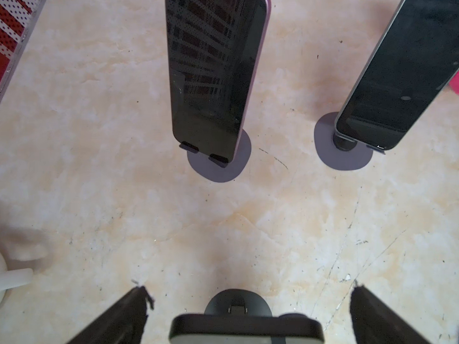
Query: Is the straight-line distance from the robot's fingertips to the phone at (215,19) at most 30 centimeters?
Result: yes
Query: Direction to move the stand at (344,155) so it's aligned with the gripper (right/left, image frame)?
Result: left
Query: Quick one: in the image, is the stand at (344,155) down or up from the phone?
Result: down
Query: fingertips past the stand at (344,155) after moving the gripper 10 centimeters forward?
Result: no
